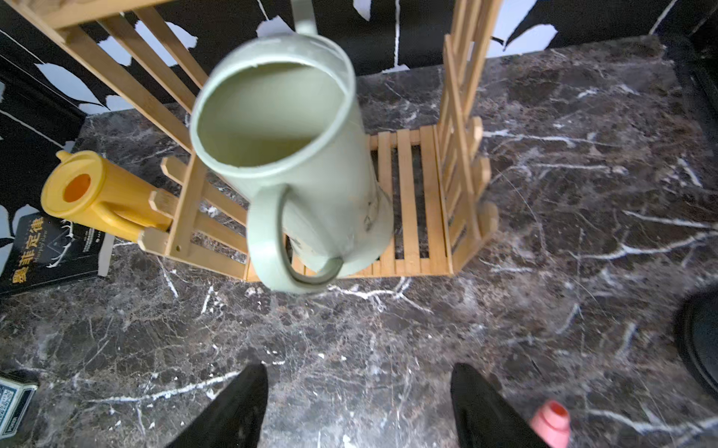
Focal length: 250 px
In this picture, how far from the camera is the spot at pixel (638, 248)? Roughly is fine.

30 cm

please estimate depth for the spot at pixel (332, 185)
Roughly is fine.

17 cm

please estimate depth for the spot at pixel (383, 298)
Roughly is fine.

33 cm

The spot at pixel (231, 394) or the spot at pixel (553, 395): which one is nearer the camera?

The spot at pixel (231, 394)

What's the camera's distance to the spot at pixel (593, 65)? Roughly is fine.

39 cm

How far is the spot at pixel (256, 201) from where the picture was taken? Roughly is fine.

15 cm

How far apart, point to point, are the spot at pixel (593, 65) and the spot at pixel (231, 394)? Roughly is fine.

58 cm

